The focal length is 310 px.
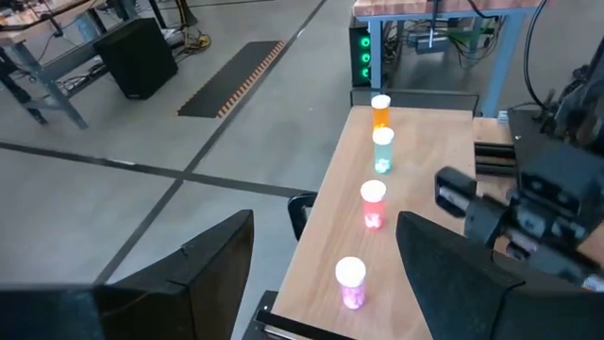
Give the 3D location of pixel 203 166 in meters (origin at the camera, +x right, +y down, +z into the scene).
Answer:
(-0.713, -0.042, 2.166)

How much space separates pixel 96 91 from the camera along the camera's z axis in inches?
135.13

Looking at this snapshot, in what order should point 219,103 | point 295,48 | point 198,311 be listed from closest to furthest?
point 198,311, point 219,103, point 295,48

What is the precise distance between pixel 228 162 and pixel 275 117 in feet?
1.893

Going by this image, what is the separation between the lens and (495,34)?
2307 millimetres

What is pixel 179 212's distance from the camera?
187.4 cm

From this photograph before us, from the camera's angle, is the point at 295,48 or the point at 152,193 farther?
the point at 295,48

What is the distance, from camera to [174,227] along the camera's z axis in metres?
1.796

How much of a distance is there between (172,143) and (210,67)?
1327mm

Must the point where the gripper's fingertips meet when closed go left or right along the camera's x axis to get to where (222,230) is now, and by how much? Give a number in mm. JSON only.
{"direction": "left", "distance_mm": 33}

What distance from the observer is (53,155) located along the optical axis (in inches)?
103.40

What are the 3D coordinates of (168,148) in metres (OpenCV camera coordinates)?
(-1.069, -0.188, 2.405)

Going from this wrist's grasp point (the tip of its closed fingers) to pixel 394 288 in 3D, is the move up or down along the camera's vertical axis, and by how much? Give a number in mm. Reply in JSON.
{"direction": "down", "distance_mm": 99}

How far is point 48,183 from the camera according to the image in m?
2.331

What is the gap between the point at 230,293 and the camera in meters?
0.081

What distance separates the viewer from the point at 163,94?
10.244ft

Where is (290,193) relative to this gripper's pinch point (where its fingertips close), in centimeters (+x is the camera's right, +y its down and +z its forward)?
(-9.3, 10.3, 172.4)

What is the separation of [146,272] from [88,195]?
8.478ft

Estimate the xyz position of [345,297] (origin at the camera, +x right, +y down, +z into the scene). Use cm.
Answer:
(4.0, 12.0, 29.3)

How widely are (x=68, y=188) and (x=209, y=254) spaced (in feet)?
9.137

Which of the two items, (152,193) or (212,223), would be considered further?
(152,193)

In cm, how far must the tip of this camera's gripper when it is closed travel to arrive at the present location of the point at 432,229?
3.4

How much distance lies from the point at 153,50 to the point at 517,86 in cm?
325.2

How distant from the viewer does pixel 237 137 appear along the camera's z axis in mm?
2360

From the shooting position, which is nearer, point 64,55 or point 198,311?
point 198,311

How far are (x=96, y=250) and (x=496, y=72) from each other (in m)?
2.336

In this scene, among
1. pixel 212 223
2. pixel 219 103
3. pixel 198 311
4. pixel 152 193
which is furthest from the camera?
pixel 219 103
